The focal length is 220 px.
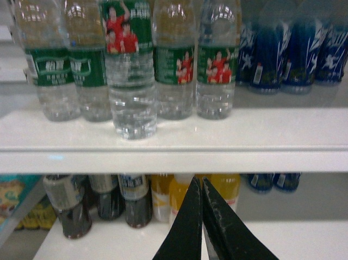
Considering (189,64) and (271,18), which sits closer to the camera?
(189,64)

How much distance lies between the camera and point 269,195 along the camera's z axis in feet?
2.053

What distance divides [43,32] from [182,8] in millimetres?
194

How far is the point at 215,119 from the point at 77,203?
1.119 feet

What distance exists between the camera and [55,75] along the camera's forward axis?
321 millimetres

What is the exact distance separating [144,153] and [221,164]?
105 mm

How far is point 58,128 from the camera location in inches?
13.40

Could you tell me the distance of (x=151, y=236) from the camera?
19.90 inches

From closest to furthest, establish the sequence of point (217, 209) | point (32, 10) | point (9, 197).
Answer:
point (217, 209) → point (32, 10) → point (9, 197)

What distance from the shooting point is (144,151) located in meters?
0.294

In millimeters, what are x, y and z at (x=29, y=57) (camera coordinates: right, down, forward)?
(-212, -112, 304)

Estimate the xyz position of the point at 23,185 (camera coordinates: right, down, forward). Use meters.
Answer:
(-0.380, 0.121, 0.527)

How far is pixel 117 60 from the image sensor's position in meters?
0.247

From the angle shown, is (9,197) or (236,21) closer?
(236,21)

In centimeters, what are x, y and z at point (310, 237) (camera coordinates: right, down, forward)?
(31.1, 24.2, 51.0)

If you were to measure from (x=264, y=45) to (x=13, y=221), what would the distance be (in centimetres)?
64.7

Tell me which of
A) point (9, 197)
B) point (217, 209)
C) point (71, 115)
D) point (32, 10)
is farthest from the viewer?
point (9, 197)

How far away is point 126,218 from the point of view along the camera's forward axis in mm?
523

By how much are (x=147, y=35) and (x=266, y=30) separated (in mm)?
295

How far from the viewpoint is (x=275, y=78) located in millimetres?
463

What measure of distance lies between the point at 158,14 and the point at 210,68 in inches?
4.12

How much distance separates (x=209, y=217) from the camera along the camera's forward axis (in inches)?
3.06

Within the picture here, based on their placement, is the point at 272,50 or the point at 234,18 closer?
the point at 234,18
